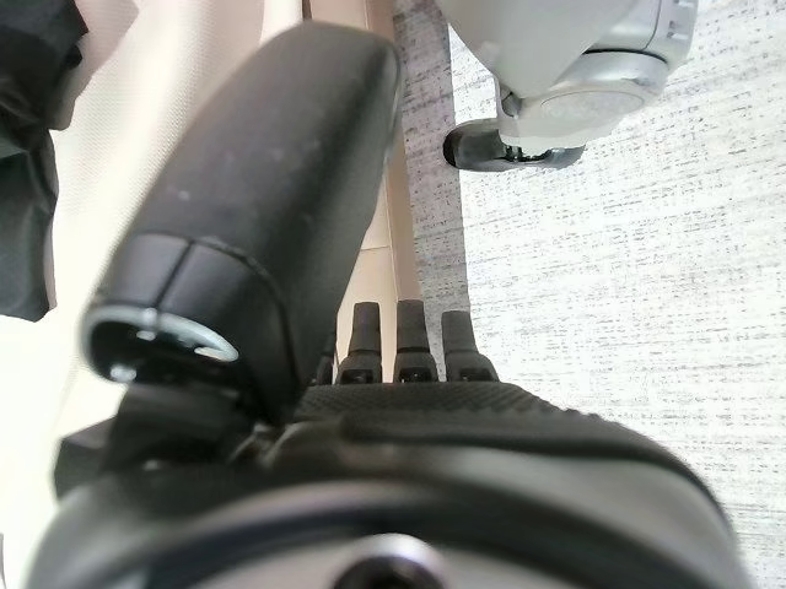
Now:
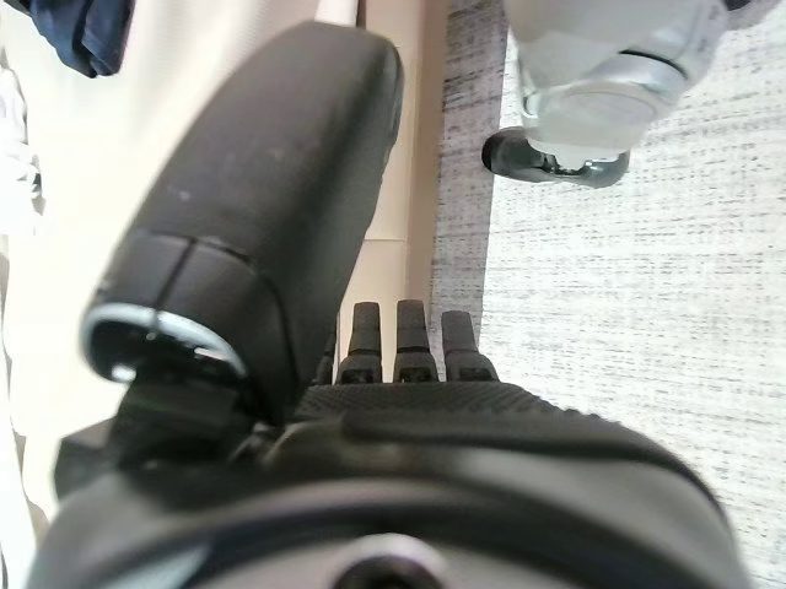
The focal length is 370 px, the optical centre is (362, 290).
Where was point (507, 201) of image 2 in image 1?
[476, 194]
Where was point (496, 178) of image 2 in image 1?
[461, 173]
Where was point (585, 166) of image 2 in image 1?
[548, 151]
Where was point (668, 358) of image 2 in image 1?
[656, 320]
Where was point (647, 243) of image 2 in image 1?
[617, 214]
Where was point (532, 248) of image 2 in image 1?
[508, 236]
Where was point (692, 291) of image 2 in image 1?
[666, 252]
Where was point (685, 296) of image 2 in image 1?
[661, 258]
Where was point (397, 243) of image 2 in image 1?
[384, 251]
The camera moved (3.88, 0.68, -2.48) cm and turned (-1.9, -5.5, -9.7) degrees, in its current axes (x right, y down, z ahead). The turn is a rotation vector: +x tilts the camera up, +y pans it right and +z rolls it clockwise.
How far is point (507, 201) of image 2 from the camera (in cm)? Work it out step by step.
Match in image 1: (476, 194)
Lens distortion: small
With the camera's turn undone = (476, 194) rotated by (1.9, 5.5, 9.7) degrees = (534, 202)
Parallax in x = 534 − 507 = 27 px
Pixels from centre = 534 − 362 = 172 px
Depth = (focal length × move right − pixels from centre × move ahead) / parallax = (370 × 3.88 − 172 × (-2.48)) / 27 = (1435.6 − (-426.56)) / 27 = 1862.16 / 27 = 69.0 cm
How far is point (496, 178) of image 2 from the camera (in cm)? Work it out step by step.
Match in image 1: (461, 173)
Lens distortion: small
With the camera's turn undone = (461, 173) rotated by (1.9, 5.5, 9.7) degrees = (522, 178)
Parallax in x = 522 − 496 = 26 px
Pixels from centre = 522 − 362 = 160 px
Depth = (focal length × move right − pixels from centre × move ahead) / parallax = (370 × 3.88 − 160 × (-2.48)) / 26 = (1435.6 − (-396.8)) / 26 = 1832.4 / 26 = 70.5 cm
